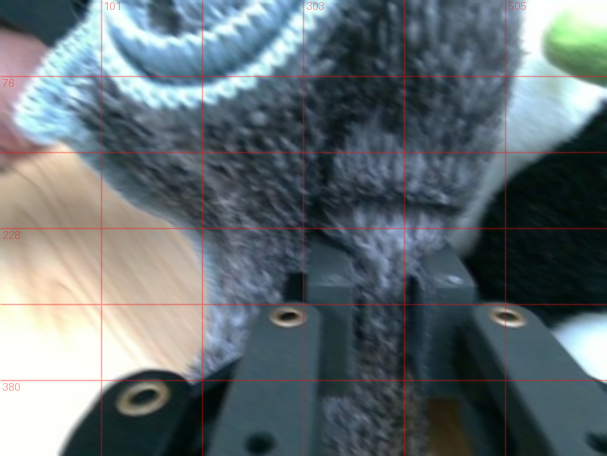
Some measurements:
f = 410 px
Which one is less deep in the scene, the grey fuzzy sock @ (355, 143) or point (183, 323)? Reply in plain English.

The grey fuzzy sock @ (355, 143), it seems.

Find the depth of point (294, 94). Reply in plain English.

It's 7.9 centimetres away.

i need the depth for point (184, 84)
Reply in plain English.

Its depth is about 6.5 centimetres.

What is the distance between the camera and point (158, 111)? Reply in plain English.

Approximately 6.6 centimetres.

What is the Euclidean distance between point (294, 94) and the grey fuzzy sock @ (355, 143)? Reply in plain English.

I get 1.5 centimetres.

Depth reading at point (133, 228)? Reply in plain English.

Roughly 19.4 centimetres from the viewpoint.

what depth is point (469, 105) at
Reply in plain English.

Looks like 8.8 centimetres.

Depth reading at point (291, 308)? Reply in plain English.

Estimated at 7.3 centimetres.

